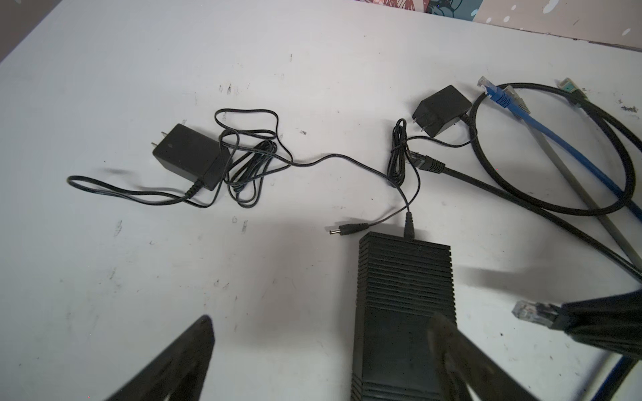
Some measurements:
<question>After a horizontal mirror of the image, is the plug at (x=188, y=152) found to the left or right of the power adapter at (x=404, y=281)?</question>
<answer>Right</answer>
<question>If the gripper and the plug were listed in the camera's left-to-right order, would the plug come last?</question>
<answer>No</answer>
